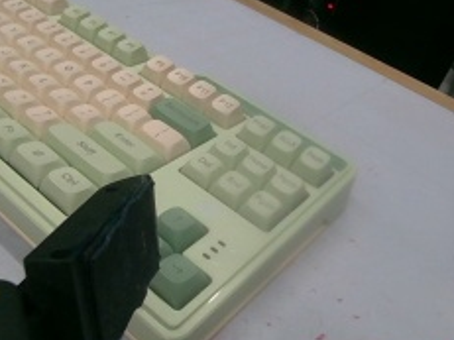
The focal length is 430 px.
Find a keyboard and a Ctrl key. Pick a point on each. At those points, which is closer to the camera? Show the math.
Keyboard: at (54, 111), depth ≈ 22.9 cm
Ctrl key: at (67, 187), depth ≈ 18.5 cm
Comparison: 18.5 < 22.9
Closer to the camera: Ctrl key
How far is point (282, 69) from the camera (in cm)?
41.2
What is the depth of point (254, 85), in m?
0.371
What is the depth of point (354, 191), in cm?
28.9
